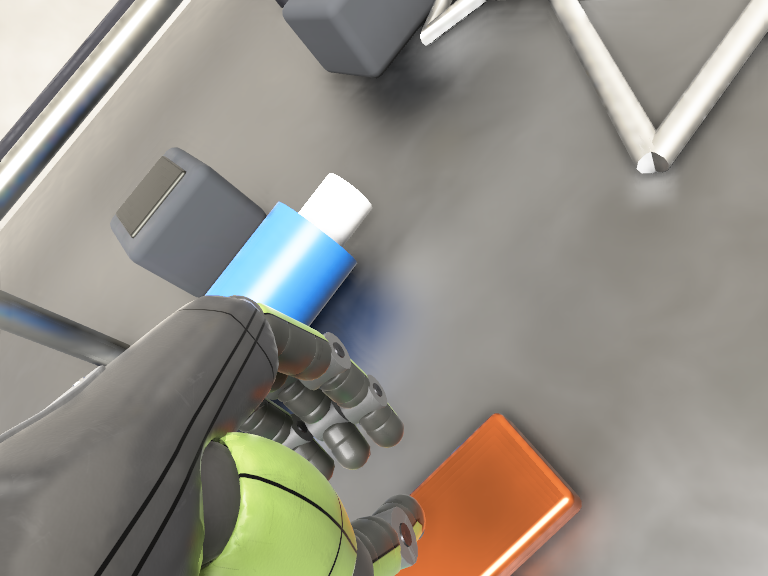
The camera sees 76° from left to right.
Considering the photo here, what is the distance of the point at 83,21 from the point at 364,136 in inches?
128.15

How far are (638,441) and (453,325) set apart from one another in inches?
4.33

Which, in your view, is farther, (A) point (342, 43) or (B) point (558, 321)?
(A) point (342, 43)

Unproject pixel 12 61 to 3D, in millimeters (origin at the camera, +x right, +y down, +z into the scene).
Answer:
(-2057, -1254, 2696)

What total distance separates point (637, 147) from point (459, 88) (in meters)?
0.17

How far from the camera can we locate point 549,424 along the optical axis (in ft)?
0.73

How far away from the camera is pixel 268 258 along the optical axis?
0.989 ft

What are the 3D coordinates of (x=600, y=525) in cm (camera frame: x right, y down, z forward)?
(8.6, 9.4, 19.3)

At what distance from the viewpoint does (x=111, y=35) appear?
375 mm

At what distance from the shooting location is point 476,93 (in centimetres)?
36.8

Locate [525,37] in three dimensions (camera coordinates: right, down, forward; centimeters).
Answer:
(10.7, -18.9, 36.8)

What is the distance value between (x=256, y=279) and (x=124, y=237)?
18.0 centimetres

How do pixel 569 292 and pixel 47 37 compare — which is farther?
pixel 47 37

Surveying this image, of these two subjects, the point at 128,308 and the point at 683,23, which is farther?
the point at 128,308

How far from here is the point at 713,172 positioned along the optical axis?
0.775 feet

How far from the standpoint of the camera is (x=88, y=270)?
2.127ft

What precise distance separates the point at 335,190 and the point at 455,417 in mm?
163

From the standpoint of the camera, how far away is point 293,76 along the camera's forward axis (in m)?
0.58

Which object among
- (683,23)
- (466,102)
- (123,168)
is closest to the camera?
(683,23)

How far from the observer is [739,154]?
0.23 meters

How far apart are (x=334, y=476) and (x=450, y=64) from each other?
0.33 meters

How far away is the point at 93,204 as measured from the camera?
77.8 cm

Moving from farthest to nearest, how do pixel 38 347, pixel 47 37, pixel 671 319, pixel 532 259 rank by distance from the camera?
pixel 47 37
pixel 38 347
pixel 532 259
pixel 671 319
